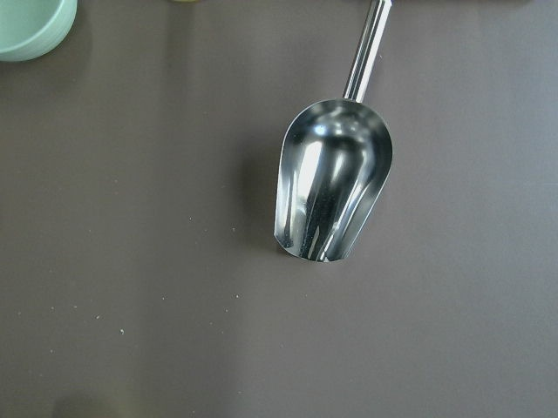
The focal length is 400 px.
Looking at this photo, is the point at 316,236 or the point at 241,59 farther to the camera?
the point at 241,59

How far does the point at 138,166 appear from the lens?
39.7cm

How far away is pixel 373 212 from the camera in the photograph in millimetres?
384

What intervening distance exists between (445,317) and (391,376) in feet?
0.242

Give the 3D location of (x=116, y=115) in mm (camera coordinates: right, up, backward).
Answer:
(-164, 93, -403)

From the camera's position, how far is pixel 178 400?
1.218 ft

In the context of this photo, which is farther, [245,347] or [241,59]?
[241,59]

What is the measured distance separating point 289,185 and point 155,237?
0.139 metres

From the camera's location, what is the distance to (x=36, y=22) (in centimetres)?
40.7

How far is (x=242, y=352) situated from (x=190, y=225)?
0.424 ft

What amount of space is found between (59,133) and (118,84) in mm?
76

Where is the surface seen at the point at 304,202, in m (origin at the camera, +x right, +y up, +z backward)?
(0.023, 0.005, -0.370)

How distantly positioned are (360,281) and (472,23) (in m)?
0.281

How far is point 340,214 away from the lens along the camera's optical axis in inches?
14.44

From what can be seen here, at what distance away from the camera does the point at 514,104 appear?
391 millimetres

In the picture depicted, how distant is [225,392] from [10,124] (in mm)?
339

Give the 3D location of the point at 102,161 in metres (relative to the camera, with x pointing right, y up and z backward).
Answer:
(-0.176, 0.046, -0.398)

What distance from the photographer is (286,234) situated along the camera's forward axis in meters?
0.372

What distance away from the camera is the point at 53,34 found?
0.372 meters

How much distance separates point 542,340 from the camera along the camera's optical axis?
0.367 m

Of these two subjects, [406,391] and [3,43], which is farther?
[3,43]
